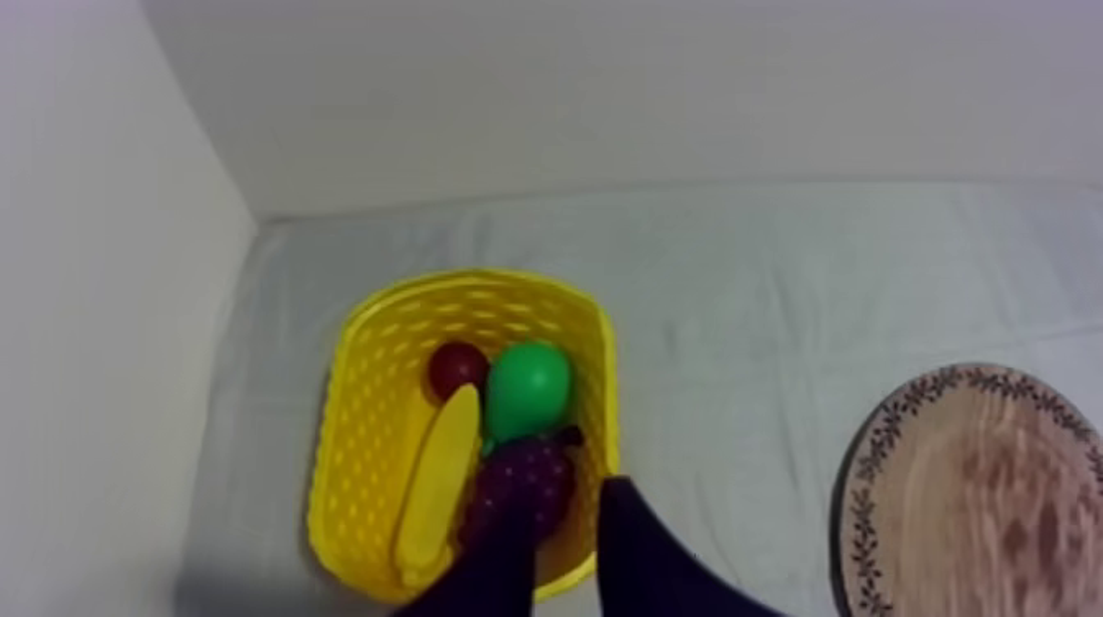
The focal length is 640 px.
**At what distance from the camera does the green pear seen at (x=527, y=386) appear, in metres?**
0.451

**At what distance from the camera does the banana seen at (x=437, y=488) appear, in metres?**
0.439

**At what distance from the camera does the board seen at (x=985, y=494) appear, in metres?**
0.420

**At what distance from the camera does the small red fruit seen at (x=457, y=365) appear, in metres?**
0.482

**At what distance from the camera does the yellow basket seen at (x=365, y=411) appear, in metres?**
0.433

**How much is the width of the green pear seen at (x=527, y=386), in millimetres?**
63

